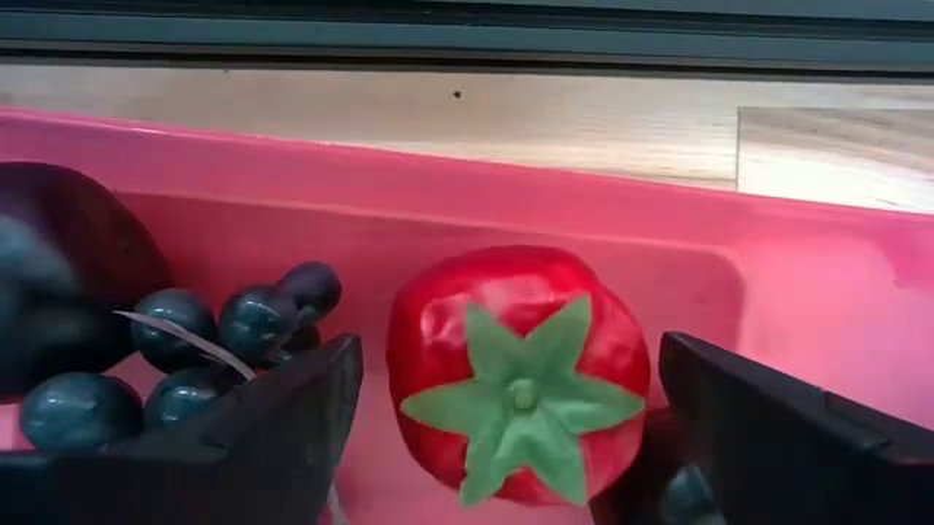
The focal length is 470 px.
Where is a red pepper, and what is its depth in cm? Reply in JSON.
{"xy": [517, 355], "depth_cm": 9.7}
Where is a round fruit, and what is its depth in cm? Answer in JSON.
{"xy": [82, 410], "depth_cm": 9.5}
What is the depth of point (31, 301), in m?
0.094
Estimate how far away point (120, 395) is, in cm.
10.0
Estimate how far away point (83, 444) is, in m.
0.095
